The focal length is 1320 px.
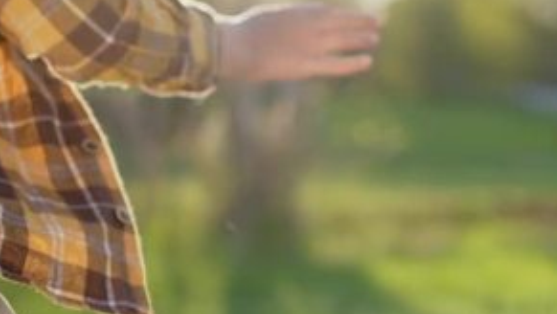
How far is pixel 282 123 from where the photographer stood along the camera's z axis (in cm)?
1213

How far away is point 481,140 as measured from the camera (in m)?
32.5

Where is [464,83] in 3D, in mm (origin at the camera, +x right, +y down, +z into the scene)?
(6601, -2638, 46965)

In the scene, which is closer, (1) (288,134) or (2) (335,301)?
(2) (335,301)

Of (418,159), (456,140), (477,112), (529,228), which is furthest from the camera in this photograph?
(477,112)

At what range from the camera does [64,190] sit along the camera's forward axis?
88.8 inches

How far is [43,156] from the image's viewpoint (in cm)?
228

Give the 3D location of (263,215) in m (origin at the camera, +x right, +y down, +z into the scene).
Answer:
(-0.13, 0.52, 11.80)

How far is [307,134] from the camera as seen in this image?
495 inches

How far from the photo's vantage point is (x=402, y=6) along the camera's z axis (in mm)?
42605

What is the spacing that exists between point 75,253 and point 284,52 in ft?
1.68

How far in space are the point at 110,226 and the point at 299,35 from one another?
467 mm

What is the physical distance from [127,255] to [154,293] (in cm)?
650

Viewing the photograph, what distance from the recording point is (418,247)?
10.8 metres

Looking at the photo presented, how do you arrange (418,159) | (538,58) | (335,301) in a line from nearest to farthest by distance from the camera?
(335,301), (418,159), (538,58)

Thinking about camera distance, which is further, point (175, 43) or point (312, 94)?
point (312, 94)

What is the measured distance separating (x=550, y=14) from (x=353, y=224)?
3778cm

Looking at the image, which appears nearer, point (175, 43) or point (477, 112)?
point (175, 43)

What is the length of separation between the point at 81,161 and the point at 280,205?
9.58m

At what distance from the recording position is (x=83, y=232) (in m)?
2.20

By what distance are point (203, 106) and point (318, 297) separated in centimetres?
579

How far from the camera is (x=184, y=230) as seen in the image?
12.2 metres

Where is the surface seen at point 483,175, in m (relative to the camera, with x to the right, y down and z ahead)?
(3.30, 0.29, 21.19)
